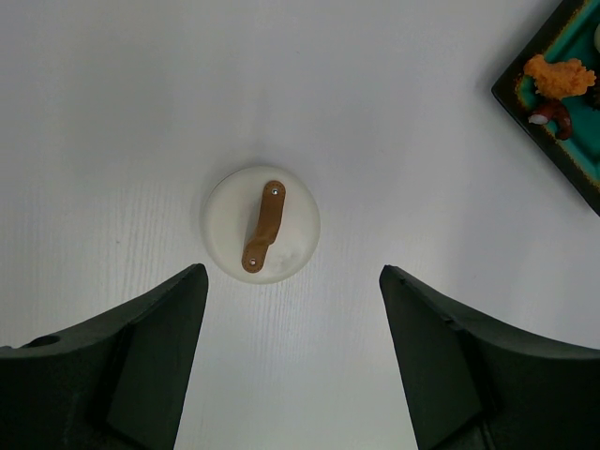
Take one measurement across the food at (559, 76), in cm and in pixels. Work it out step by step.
True size ~ 3.3 cm
Edge pixels: (556, 98), (561, 62)
Size in the image = sqrt((561 - 556)**2 + (98 - 62)**2) = 36 px
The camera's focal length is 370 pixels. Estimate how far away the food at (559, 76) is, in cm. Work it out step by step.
Depth = focal length * true size / size in the image = 370 * 3.3 / 36 = 33.9 cm
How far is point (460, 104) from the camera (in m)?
0.37
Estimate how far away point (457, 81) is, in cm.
36.5
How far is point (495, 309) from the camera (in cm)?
40.7
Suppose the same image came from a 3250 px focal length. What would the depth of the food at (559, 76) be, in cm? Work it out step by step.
Depth = focal length * true size / size in the image = 3250 * 3.3 / 36 = 297.9 cm
